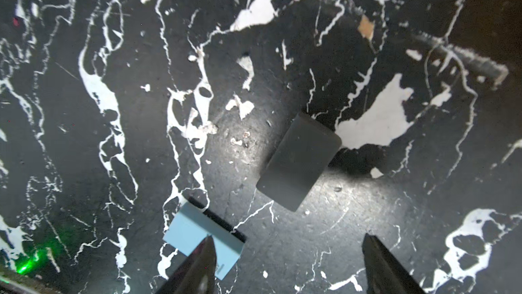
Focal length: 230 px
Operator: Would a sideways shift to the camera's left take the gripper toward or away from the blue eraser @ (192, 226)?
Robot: toward
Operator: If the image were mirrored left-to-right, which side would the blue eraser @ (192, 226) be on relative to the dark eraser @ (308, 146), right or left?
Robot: right
